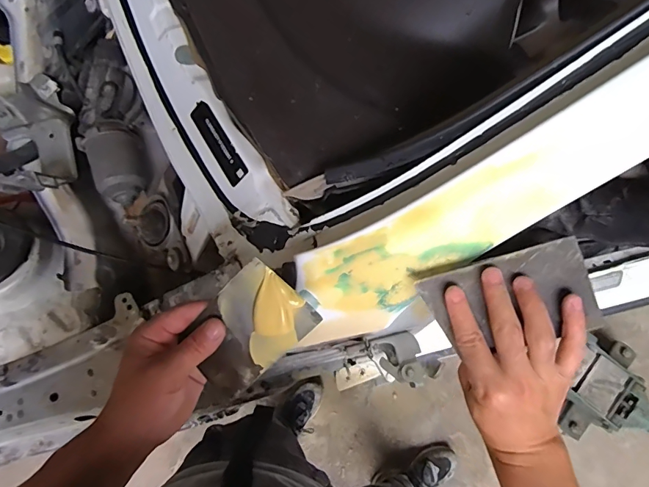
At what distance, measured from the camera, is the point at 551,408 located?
0.302 metres

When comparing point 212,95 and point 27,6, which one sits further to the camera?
point 27,6

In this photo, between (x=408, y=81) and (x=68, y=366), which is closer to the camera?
(x=408, y=81)

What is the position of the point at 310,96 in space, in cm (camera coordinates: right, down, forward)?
(-1.2, -14.6, 42.1)

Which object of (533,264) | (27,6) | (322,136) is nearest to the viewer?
(533,264)

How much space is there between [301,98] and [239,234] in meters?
0.153

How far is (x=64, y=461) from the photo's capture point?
332 mm

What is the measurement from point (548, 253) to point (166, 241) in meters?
0.405

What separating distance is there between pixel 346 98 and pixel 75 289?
0.419 m

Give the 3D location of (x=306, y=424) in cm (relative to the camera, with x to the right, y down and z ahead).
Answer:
(-5.1, 53.8, 122.9)

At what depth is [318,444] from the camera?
1241 mm

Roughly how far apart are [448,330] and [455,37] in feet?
1.084

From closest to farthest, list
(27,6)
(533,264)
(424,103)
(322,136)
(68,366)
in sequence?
(533,264) → (322,136) → (424,103) → (68,366) → (27,6)

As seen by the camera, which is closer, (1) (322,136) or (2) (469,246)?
(2) (469,246)

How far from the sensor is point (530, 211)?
0.306 meters

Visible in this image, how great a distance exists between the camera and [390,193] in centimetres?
35.7

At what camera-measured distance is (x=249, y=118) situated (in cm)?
43.0

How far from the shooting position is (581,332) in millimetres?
287

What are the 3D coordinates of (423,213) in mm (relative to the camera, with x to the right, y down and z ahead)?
(78, -23, 319)

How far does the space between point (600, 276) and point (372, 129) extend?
2.773 feet

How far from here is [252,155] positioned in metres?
0.432

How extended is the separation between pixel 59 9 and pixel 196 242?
37.7cm

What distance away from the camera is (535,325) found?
0.290 meters
